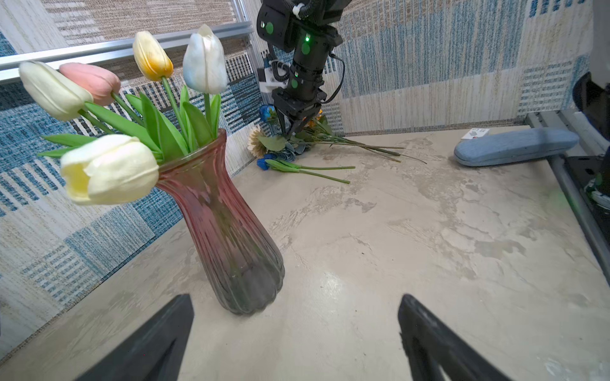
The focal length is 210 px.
Q1. If you stretched a string from the blue case @ column 532, row 143 straight to the pink tulip @ column 94, row 78, how long would it be? Round it. Write numbers in words.
A1. Sixty centimetres.

Q2. The yellow tulip @ column 155, row 65 width? Round it. Write numbers in words.
A2. Three centimetres.

Q3. Which has more distance from the camera: the yellow tulip @ column 155, row 65 or the blue case?
A3. The blue case.

Q4. Compute the depth of the pink tulip @ column 94, row 78 in camera coordinates. Round it. Write numbers in words.
A4. Twenty centimetres.

Q5. What's the spatial distance between the yellow tulip @ column 155, row 65 and the vase @ column 240, row 256? Round it. Write numbers in words.
A5. Twenty-two centimetres.

